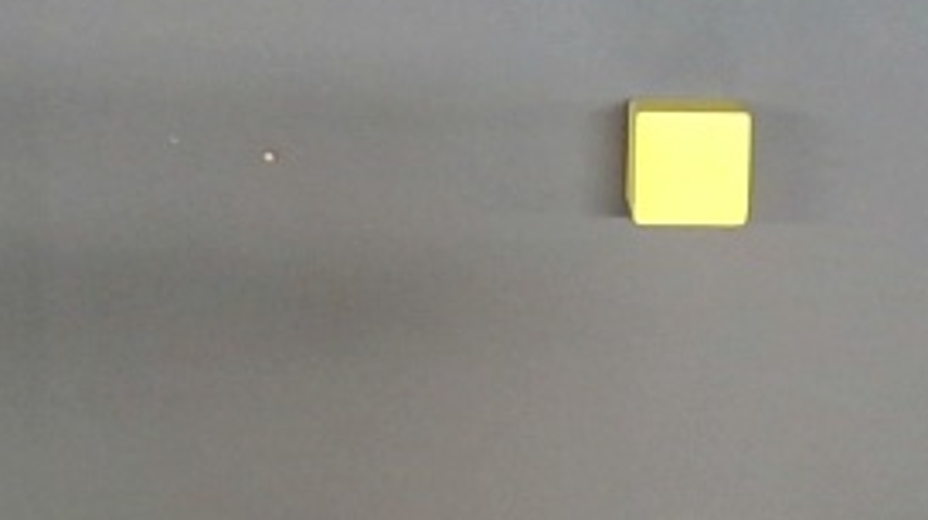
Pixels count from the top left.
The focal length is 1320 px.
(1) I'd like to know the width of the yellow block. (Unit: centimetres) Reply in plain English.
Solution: From the image, the width of the yellow block is estimated at 5.2 centimeters.
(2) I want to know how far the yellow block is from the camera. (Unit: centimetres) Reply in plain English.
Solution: The distance between the lens and the yellow block is 56.3 centimeters.
